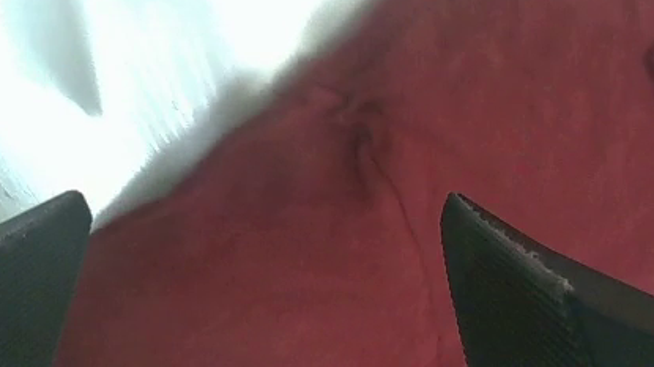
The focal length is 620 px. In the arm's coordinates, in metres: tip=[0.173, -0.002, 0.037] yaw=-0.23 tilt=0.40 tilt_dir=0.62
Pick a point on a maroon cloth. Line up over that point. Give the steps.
Maroon cloth: pixel (571, 65)
Where the gripper would land: (233, 132)
Gap right in the image ≈ 0.106 m
Gap up in the image ≈ 0.009 m
Image right, in the arm's axes = (cos(yaw), sin(yaw)) = (cos(-0.23), sin(-0.23)) = (0.974, -0.228)
Image up, in the arm's axes = (-sin(yaw), cos(yaw)) = (0.228, 0.974)
Move = gap right × image right + gap up × image up = 0.106 × (0.974, -0.228) + 0.009 × (0.228, 0.974) = (0.105, -0.015) m
New position = tip + move = (0.173, -0.002) + (0.105, -0.015) = (0.278, -0.017) m
Distance to move = √(0.105² + (-0.015)²) = 0.106 m
Lined up before the move (within 0.02 m)? 0.106 ≥ 0.02, so no
